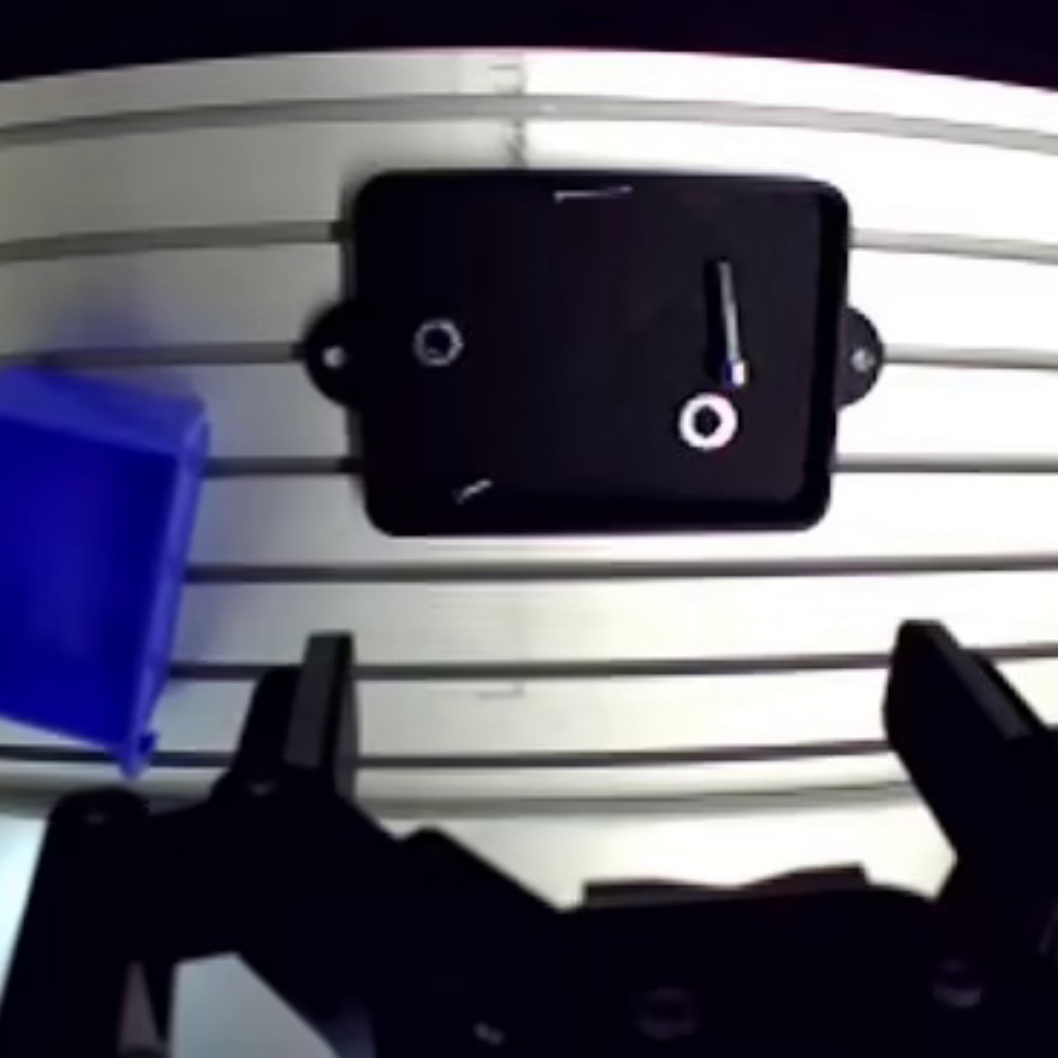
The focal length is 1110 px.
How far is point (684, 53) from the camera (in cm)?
40.8
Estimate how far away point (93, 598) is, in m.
0.50
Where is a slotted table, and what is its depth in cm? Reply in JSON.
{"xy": [1004, 321], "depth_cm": 44.1}
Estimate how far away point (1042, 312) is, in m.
0.44
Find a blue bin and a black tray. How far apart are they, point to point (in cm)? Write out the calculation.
Blue bin: pixel (53, 566), depth ≈ 49.1 cm
Black tray: pixel (575, 407), depth ≈ 45.5 cm
Difference across the image ≈ 24.3 cm
Depth difference = 49.1 - 45.5 = 3.6 cm
Straight-line distance = √(difference across the image² + depth difference²) = √(24.3² + 3.6²) = 24.6 cm
